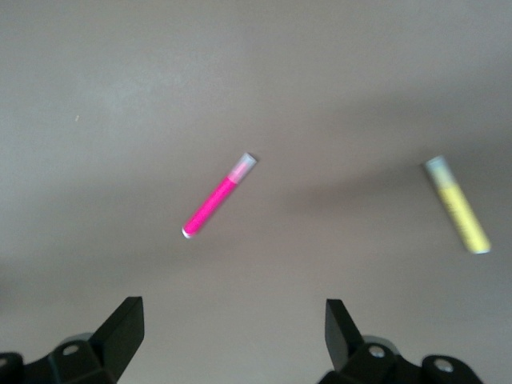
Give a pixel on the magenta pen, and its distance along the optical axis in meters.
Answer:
[218, 198], 0.378 metres
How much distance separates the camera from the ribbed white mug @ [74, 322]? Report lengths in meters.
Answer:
not visible
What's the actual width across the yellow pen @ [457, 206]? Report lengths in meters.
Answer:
0.025 metres
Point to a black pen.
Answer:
not visible
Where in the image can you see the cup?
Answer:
cup not found
